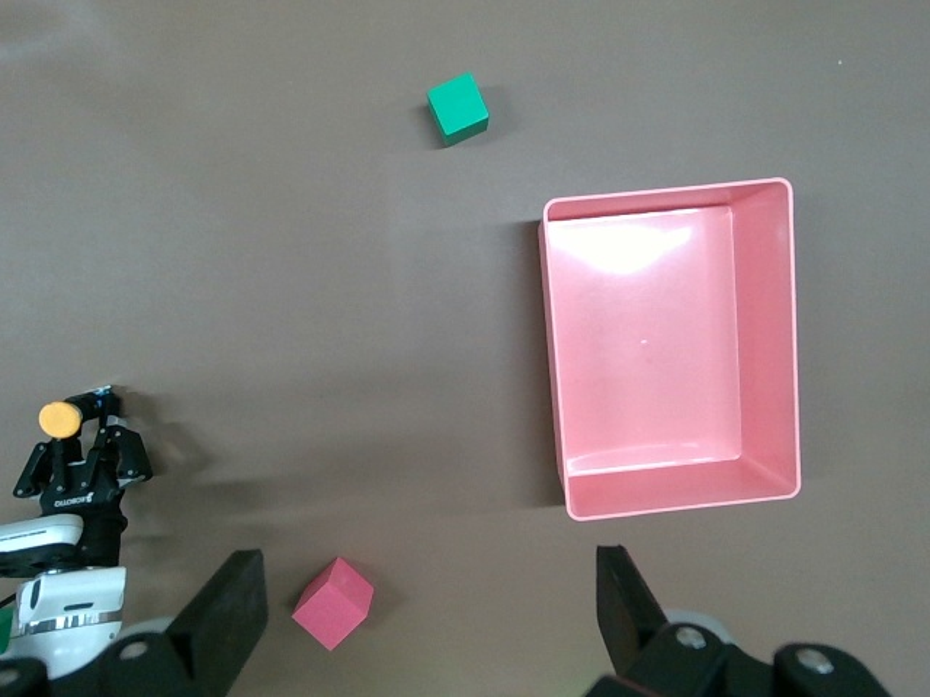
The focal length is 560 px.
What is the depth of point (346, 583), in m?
0.639
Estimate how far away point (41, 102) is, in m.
0.604
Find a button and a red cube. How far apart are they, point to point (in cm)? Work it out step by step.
Button: pixel (60, 418), depth ≈ 55.8 cm
Red cube: pixel (334, 604), depth ≈ 61.4 cm
Gap across the image ≈ 33.6 cm
Depth gap = 61.4 - 55.8 = 5.6 cm
Straight-line distance = √(gap across the image² + depth gap²) = √(33.6² + 5.6²) = 34.1 cm
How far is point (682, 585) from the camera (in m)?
0.688
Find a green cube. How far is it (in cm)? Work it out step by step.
Pixel: (458, 108)
Opposite edges: (446, 81), (470, 137)
Size in the image = √((470 - 446)² + (137 - 81)²) = 61 px
Actual size ≈ 5.9 cm
Distance = focal length × actual size / size in the image = 560 × 5.9 / 61 = 54.2 cm
